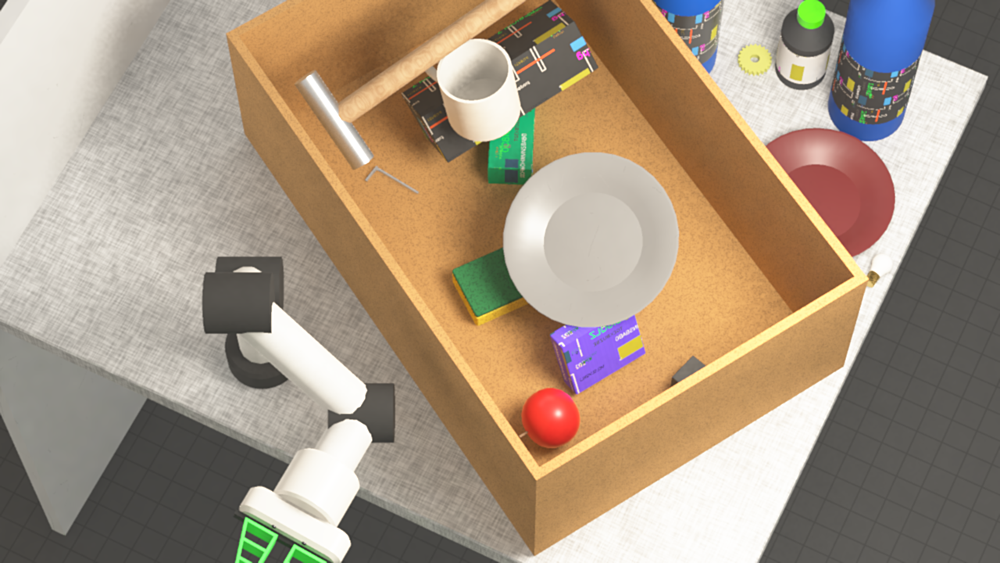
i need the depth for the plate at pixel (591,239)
Somewhere near 2.85 m.
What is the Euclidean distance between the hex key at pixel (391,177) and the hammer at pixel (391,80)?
roughly 0.19 m
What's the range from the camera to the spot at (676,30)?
I'd say 2.92 m.
